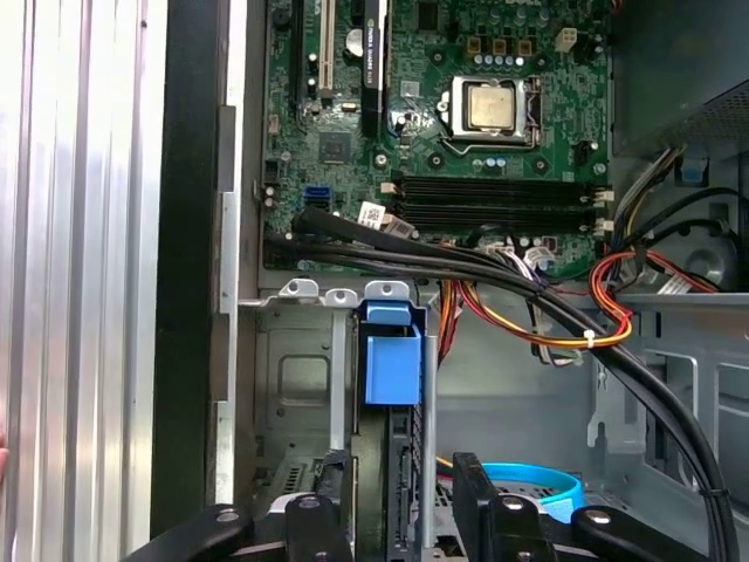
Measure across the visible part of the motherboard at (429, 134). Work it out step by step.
Physical span ≈ 24.6 cm
Edges: (264, 132), (607, 137)
Apparent span = √((607 − 264)² + (137 − 132)²) = 343 px
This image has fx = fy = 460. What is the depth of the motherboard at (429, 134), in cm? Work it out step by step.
Distance from the camera = focal length × physical span ÷ apparent span = 460 × 24.6 ÷ 343 = 33.0 cm
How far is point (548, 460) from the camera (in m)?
0.340
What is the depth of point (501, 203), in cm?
32.3
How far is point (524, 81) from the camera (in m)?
0.328
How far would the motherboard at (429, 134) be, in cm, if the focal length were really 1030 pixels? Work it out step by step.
Distance from the camera = focal length × physical span ÷ apparent span = 1030 × 24.6 ÷ 343 = 73.9 cm
